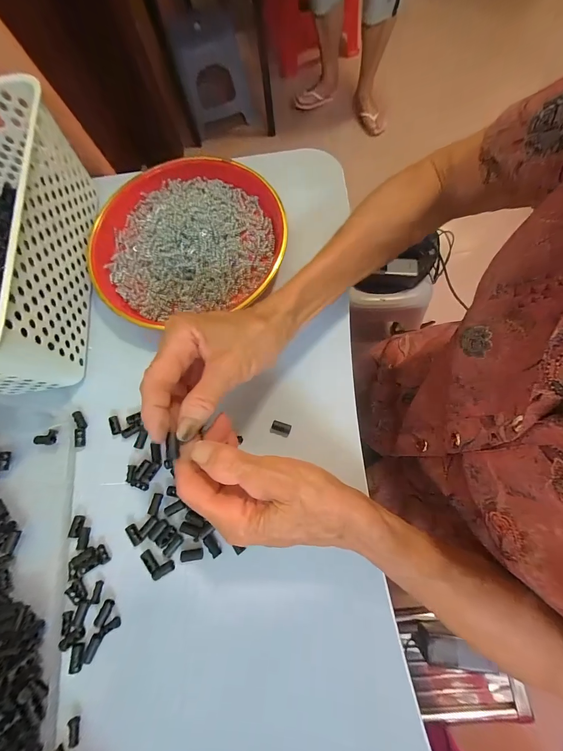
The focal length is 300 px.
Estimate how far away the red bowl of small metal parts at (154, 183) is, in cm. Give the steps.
Edges: (88, 241), (287, 241)
Real size ~ 22.6 cm
Apparent size = 287 - 88 = 199 px
Depth = focal length * real size / apparent size = 300 * 22.6 / 199 = 34.1 cm
